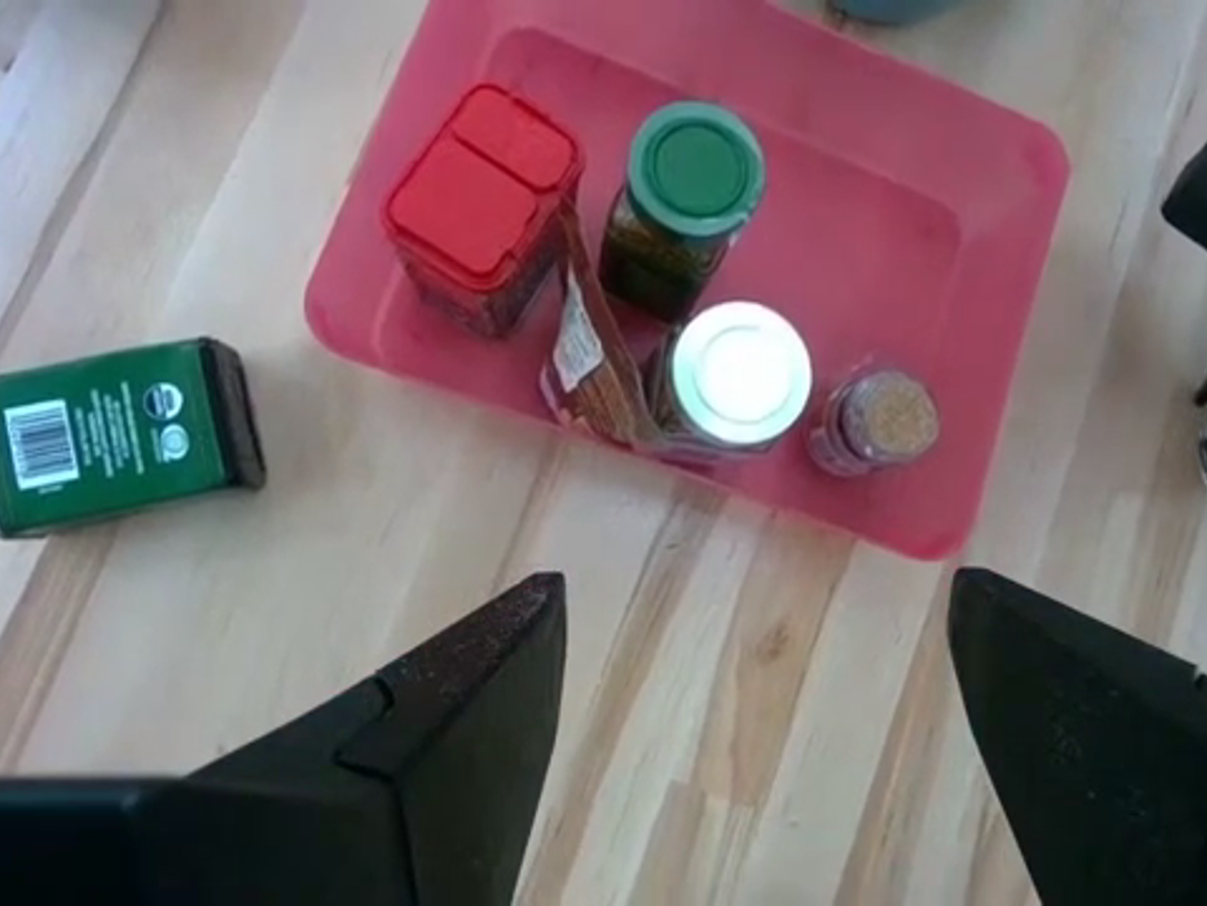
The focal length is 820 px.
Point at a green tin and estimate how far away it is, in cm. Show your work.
Location: (116, 439)
Endpoints: (97, 357), (130, 512)
Apparent size = sqrt((130 - 97)^2 + (512 - 357)^2) = 158 px
Actual size ≈ 5.7 cm
Distance from the camera = focal length * actual size / apparent size = 820 * 5.7 / 158 = 29.6 cm
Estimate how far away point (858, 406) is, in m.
0.316
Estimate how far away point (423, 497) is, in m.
0.336
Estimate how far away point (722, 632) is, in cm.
35.5
